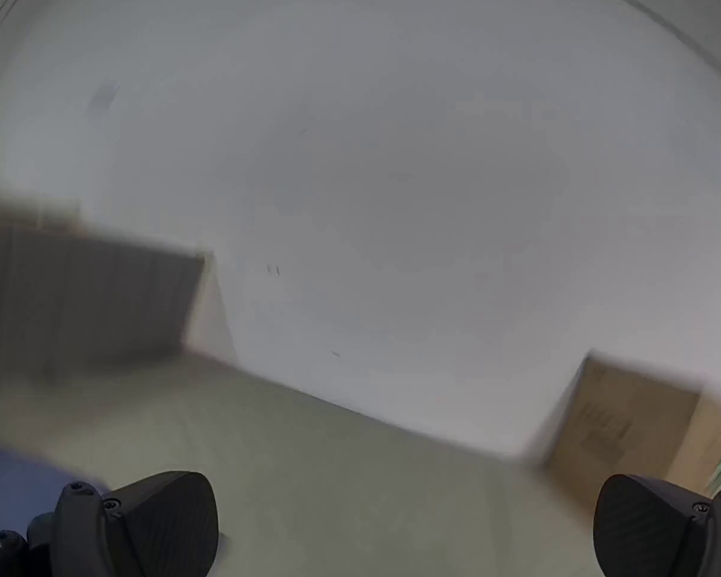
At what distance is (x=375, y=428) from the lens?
104.9 centimetres

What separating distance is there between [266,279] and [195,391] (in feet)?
1.677

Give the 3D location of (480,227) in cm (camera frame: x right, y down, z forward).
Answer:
(43.5, -23.1, 117.9)

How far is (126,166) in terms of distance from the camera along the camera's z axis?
1348 millimetres

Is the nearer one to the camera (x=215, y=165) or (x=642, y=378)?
(x=642, y=378)

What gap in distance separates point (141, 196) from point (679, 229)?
2465 mm

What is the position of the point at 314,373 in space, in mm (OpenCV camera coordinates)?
(-171, 309, 1210)

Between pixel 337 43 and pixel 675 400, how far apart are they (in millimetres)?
1828

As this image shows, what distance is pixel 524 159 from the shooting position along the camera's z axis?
117.4cm

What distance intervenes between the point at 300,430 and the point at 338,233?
0.692 meters

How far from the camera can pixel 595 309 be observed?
111.7 centimetres

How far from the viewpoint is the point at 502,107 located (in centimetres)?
119.3

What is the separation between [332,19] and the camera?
1294 mm

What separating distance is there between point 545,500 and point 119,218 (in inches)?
79.26

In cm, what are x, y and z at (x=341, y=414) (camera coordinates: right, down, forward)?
(-7.2, 41.8, 108.3)

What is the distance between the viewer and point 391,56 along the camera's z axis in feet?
4.104

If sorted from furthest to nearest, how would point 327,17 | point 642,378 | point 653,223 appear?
point 327,17 → point 653,223 → point 642,378

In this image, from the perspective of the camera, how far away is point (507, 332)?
1.152m

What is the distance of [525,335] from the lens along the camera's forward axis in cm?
114.4

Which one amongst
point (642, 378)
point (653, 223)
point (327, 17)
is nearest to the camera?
point (642, 378)

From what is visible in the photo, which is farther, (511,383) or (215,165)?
(215,165)

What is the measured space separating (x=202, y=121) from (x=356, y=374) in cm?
127.2

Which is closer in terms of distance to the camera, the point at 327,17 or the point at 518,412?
the point at 518,412
